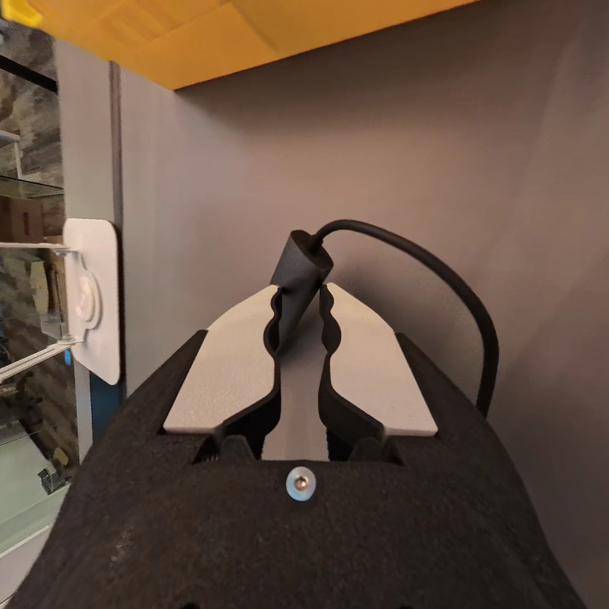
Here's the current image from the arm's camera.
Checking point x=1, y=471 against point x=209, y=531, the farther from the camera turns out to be point x=1, y=471.
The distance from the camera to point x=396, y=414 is 2.6 inches.
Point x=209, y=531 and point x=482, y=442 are 2.4 inches apart.
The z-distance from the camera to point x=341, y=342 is 3.5 inches.
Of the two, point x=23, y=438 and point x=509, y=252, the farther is point x=23, y=438.
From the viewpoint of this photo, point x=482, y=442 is 2.4 inches away.
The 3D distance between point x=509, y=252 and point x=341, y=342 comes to 4.0 inches.
